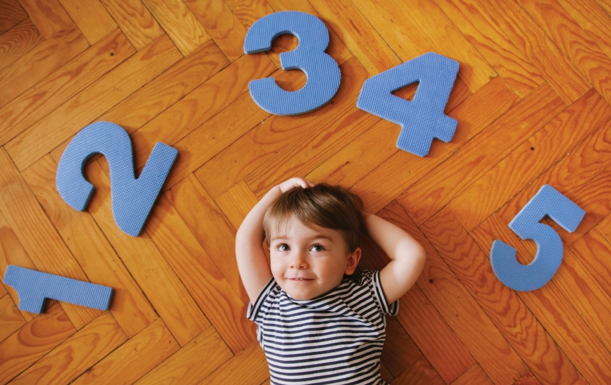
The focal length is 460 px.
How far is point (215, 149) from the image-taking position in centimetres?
102

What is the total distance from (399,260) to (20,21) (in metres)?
1.05

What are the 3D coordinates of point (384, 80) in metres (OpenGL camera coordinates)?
(0.17, 0.25, -1.01)

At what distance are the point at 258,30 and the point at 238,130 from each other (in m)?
0.24

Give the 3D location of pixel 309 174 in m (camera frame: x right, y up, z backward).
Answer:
(0.01, 0.04, -0.99)

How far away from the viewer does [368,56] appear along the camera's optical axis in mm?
1044

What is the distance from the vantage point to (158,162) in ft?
3.28

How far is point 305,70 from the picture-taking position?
1.02 m

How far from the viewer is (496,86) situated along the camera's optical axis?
3.34ft

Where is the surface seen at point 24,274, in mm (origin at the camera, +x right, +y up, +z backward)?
(-603, -176, -979)

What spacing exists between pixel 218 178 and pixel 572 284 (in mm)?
771

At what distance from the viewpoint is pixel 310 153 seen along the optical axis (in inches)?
39.5

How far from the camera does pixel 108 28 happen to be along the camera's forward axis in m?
1.08

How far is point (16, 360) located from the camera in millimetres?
963

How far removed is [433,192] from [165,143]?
595 mm

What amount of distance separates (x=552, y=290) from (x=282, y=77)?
728 mm

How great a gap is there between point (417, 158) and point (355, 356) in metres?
0.43

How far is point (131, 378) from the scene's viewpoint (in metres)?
0.95
